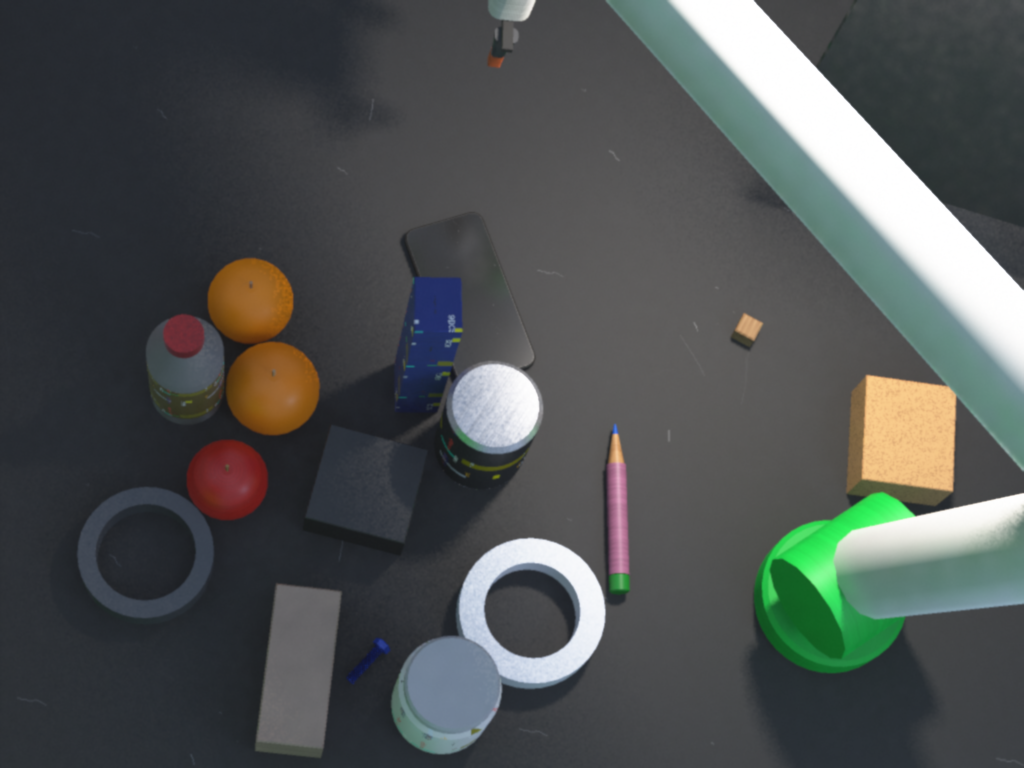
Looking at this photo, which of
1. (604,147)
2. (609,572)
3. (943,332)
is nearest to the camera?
(943,332)

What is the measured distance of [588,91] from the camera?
179.3 centimetres

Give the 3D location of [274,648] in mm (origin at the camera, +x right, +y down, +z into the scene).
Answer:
(-178, 198, 1558)

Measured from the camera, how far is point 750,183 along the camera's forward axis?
5.857ft

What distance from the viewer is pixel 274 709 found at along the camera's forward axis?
1.544 metres

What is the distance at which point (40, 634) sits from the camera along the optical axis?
1588 mm

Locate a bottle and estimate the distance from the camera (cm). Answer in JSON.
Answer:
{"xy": [185, 369], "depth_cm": 155.5}

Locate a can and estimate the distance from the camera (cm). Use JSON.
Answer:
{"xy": [487, 424], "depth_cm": 157.1}

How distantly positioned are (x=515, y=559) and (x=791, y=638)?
0.736ft

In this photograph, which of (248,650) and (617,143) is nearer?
(248,650)

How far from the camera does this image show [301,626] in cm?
156.6

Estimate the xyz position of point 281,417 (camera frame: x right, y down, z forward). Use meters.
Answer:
(-0.179, 0.026, 1.611)

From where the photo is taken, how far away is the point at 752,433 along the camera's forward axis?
171.3 cm

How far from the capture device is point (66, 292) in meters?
1.676

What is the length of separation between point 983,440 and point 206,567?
2.136 feet

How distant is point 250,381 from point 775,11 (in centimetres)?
59.4

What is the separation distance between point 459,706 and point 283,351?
31.4 cm

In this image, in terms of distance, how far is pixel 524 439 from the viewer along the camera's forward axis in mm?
1572

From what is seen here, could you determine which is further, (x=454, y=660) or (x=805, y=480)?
(x=805, y=480)
